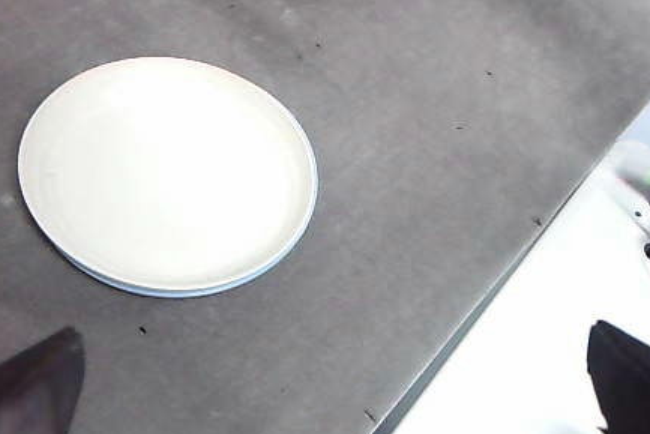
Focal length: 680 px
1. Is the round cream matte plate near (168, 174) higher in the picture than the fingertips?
Yes.
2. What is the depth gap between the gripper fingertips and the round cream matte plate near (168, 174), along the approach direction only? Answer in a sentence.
The round cream matte plate near (168, 174) lies ahead of the gripper tips, along the gripper axis, by 376 millimetres.
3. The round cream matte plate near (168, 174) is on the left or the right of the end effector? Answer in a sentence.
From the hand's current position, the round cream matte plate near (168, 174) is to the left.
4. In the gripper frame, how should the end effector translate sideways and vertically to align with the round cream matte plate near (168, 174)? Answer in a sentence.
It's 129 millimetres left and 105 millimetres down in the gripper's frame.
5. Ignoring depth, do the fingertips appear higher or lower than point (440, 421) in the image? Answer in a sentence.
The fingertips are higher in the image.
